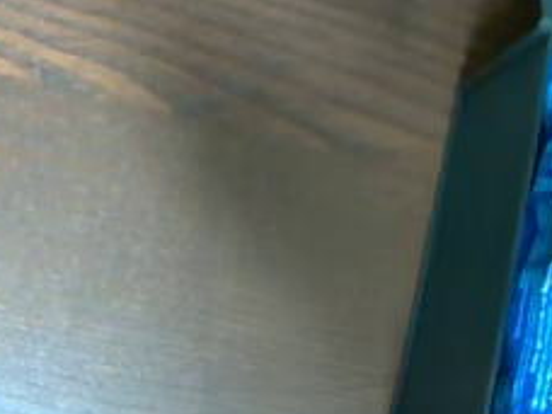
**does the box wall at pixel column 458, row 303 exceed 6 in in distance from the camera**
yes

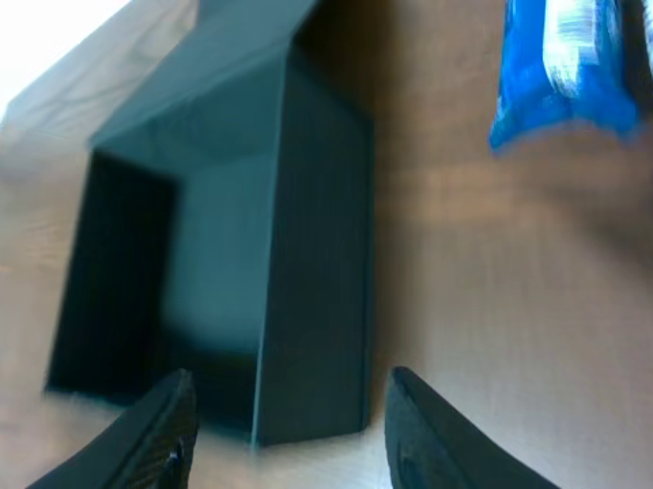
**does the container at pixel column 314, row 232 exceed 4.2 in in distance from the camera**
yes

